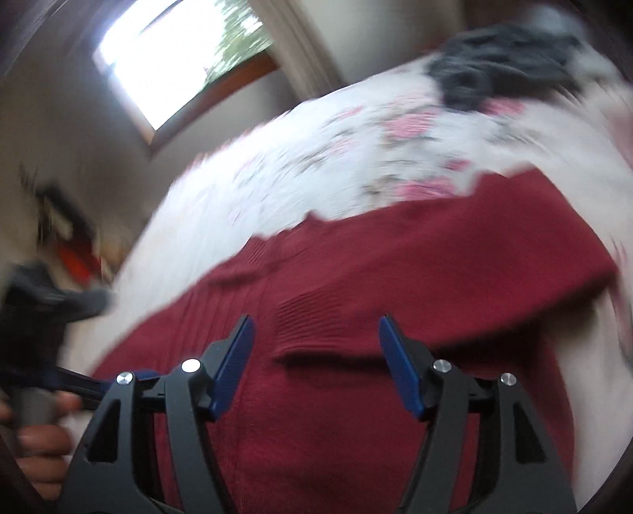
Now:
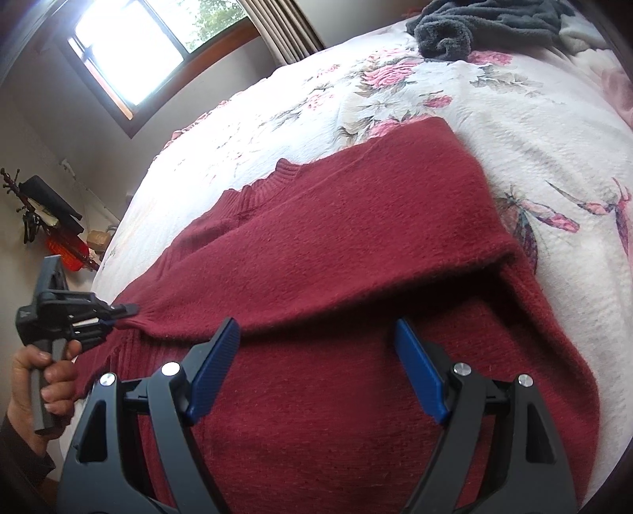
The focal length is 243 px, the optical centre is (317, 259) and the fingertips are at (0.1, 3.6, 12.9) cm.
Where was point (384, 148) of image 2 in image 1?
[408, 213]
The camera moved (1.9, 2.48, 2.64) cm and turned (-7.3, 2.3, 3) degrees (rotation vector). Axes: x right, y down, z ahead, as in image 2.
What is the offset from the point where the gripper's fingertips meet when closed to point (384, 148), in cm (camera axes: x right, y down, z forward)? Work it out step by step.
Same point in image 1: (408, 213)
Lens distortion: too large to triangulate
Depth by eye ≈ 19.5 cm
Right of the camera ≈ 5.9 cm
Down from the camera ≈ -9.9 cm
Offset = (right, down, depth) - fingertips = (5.9, -9.9, 19.5) - (0.1, 3.6, 12.9) = (5.8, -13.5, 6.6) cm
If I closed now, would that point be between the fingertips? no
